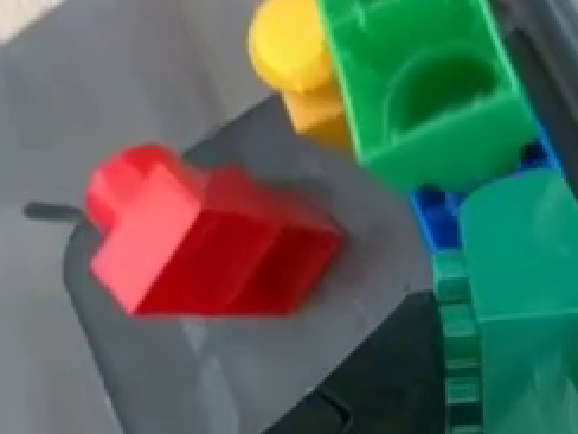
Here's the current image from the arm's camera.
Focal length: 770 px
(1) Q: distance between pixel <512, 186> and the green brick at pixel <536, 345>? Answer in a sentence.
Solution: It comes to 42 millimeters.
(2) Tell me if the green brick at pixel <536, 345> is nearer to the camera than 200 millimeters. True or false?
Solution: True
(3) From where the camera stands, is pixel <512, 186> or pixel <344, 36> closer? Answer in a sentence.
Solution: Pixel <512, 186> is the nearer one.
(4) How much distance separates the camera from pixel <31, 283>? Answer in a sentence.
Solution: I'd say 287 millimeters.
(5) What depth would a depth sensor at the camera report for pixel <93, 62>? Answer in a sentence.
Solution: The camera is 201 millimeters from pixel <93, 62>.
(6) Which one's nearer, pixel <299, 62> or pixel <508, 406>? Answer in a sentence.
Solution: That's pixel <508, 406>.
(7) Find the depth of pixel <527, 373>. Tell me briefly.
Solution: Maybe 90 millimeters.
